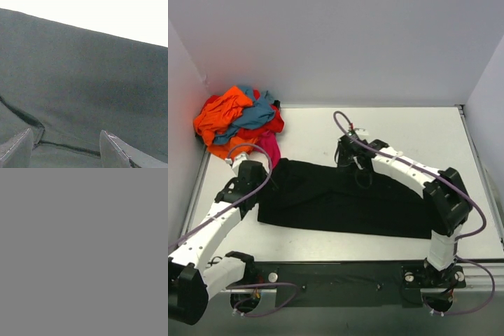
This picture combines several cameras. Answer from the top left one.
<question>Is the cloth at (118, 77) rightward of where the gripper currently is? Reply YES or NO.</question>
<answer>YES</answer>
<question>How far in the gripper's pointing direction does the cloth at (118, 77) lie beyond the fingertips, in cm?</question>
<answer>about 7.0 cm</answer>
